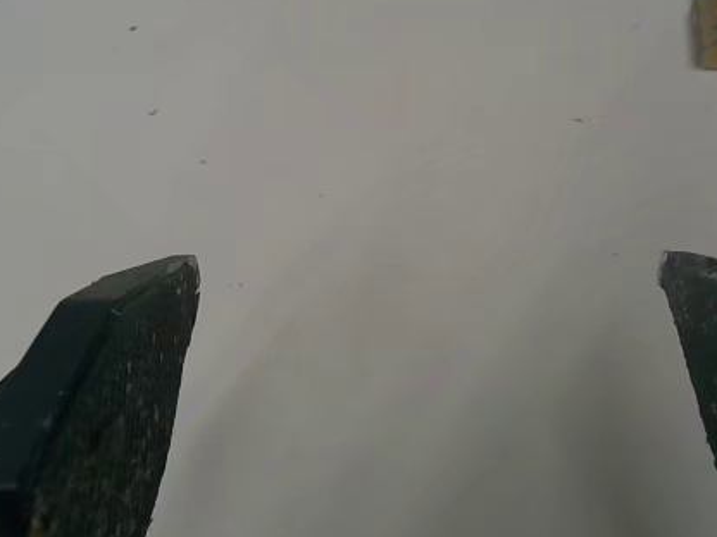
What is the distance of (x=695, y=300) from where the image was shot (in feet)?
0.297

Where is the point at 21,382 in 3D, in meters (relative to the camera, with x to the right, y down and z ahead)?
(-0.032, 0.011, 0.066)

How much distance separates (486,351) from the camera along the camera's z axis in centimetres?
14.8

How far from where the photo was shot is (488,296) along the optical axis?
154 mm

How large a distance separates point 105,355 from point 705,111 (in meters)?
0.159

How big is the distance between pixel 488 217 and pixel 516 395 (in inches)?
1.80

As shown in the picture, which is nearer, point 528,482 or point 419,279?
point 528,482

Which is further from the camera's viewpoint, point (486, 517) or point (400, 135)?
point (400, 135)

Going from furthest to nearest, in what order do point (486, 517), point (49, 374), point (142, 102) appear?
point (142, 102), point (486, 517), point (49, 374)

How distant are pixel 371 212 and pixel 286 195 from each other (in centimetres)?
2.4

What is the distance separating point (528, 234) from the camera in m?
0.160

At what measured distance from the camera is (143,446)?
8.1 cm

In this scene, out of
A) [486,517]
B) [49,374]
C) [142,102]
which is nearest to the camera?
[49,374]

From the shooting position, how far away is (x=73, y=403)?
0.065 m

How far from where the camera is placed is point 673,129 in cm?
16.8

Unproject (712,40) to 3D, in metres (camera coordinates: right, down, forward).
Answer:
(0.093, -0.060, 0.171)

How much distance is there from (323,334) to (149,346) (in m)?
0.076

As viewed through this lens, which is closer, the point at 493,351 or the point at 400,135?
the point at 493,351

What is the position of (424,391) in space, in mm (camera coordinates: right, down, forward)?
(14, 26, 147)

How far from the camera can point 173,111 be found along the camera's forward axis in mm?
205

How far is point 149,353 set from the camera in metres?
0.084

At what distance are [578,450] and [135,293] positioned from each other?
0.286 ft

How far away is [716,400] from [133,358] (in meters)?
0.072
